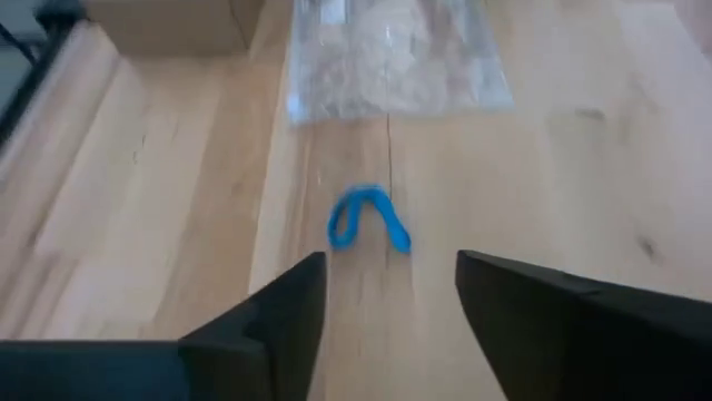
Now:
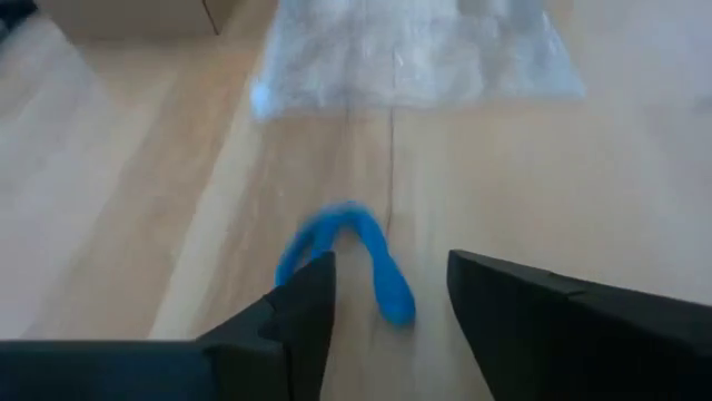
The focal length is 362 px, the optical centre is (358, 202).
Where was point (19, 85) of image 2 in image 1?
[87, 93]
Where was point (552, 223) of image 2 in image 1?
[489, 193]
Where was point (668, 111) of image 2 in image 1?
[562, 120]
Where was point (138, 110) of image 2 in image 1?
[197, 116]
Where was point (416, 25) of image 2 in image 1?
[400, 48]
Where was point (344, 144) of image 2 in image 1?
[357, 143]
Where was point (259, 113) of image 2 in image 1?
[293, 118]
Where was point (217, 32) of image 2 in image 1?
[247, 49]
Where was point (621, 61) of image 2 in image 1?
[538, 83]
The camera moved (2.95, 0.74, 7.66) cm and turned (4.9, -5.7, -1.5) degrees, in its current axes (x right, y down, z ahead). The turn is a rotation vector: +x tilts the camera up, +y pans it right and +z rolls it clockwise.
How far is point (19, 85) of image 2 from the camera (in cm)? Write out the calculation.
In image 1: (87, 93)
Lens distortion: small
Corrected for the turn = (87, 93) rotated by (-4.9, 5.7, 1.5) degrees = (147, 126)
Shift in x = 147 − 19 = 128 px
Pixels from centre = 147 − 358 = -211 px
Depth = (focal length × move right − pixels from centre × move ahead) ÷ shift = (362 × 2.95 − (-211) × 7.66) ÷ 128 = (1067.9 − (-1616.26)) ÷ 128 = 2684.16 ÷ 128 = 21.0 cm
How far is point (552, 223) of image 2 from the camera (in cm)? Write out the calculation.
In image 1: (489, 193)
Lens distortion: small
Corrected for the turn = (489, 193) rotated by (-4.9, 5.7, 1.5) degrees = (532, 228)
Shift in x = 532 − 552 = -20 px
Pixels from centre = 532 − 358 = 174 px
Depth = (focal length × move right − pixels from centre × move ahead) ÷ shift = (362 × 2.95 − 174 × 7.66) ÷ (-20) = (1067.9 − 1332.84) ÷ (-20) = -264.94 ÷ (-20) = 13.2 cm
